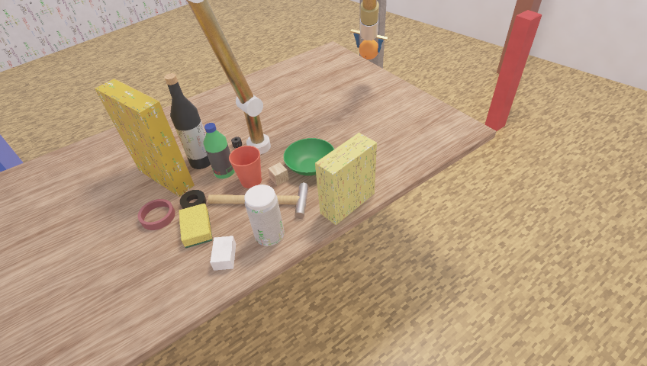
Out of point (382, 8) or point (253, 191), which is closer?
point (253, 191)

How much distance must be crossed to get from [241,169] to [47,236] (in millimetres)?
553

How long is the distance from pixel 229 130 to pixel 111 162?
38.8 centimetres

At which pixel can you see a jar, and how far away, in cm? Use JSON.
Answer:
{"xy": [264, 215], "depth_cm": 90.2}

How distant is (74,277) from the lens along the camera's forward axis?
3.152ft

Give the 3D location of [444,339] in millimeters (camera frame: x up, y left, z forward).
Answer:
(-593, -457, 1476)

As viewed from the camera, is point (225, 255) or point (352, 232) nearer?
point (225, 255)

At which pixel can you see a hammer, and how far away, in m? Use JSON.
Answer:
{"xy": [282, 200], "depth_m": 1.071}

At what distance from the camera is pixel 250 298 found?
164.5 centimetres

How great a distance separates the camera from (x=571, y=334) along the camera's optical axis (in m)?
1.462

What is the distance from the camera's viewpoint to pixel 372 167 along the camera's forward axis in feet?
3.324

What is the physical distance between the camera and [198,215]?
1.033 m

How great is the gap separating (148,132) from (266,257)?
42.6cm

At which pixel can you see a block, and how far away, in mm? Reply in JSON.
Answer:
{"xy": [278, 174], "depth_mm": 1117}

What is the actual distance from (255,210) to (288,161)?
31.3cm

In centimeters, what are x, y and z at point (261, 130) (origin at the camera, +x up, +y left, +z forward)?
(16.4, 19.3, 120.9)

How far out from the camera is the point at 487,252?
173.6cm

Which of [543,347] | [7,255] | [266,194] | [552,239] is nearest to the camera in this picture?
[266,194]

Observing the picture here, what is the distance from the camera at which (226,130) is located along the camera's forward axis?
1.350 metres

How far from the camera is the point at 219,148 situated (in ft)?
3.607
